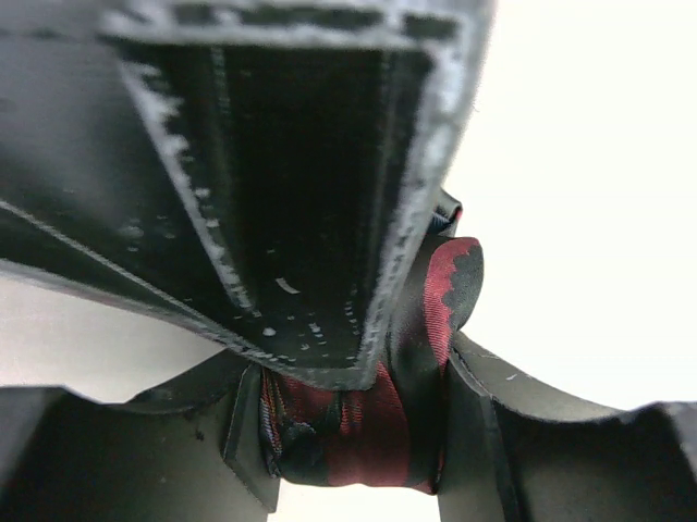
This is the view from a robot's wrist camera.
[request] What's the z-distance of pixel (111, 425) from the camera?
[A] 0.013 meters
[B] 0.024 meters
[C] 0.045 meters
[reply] C
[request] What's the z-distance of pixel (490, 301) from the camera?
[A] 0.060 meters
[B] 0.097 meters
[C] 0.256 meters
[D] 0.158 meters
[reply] D
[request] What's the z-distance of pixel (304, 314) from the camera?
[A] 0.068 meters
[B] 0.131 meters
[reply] A
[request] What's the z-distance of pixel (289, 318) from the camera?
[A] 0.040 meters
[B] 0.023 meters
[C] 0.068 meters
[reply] C
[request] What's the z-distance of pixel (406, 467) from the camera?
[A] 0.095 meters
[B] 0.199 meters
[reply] A
